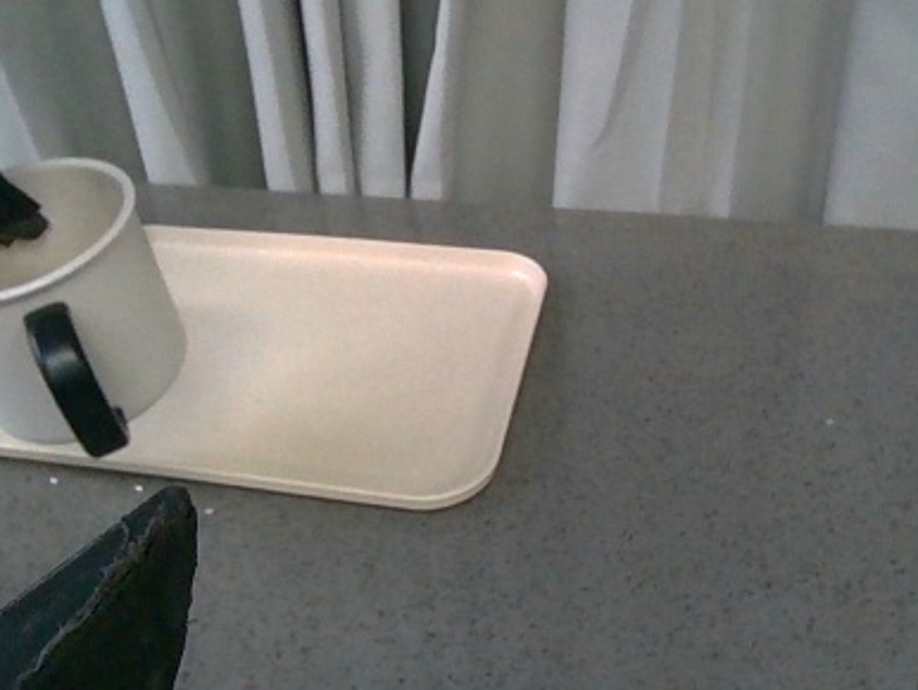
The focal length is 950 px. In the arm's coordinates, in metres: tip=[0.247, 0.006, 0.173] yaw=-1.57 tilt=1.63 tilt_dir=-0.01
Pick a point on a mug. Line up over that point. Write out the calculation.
Mug: pixel (60, 329)
Going straight down, the gripper lands: below the picture
Error right in the picture ≈ -0.189 m
Error up in the picture ≈ 0.251 m
Picture right, in the arm's axes = (cos(yaw), sin(yaw)) = (cos(-1.57), sin(-1.57)) = (0.001, -1.000)
Picture up, in the arm's axes = (-sin(yaw), cos(yaw)) = (1.000, 0.001)
Move = error right × picture right + error up × picture up = -0.189 × (0.001, -1.000) + 0.251 × (1.000, 0.001) = (0.251, 0.189) m
New position = tip + move = (0.247, 0.006) + (0.251, 0.189) = (0.498, 0.195) m
Distance to move = √(0.251² + 0.189²) = 0.314 m
Lined up to begin with (within 0.02 m)? 0.314 ≥ 0.02, so no
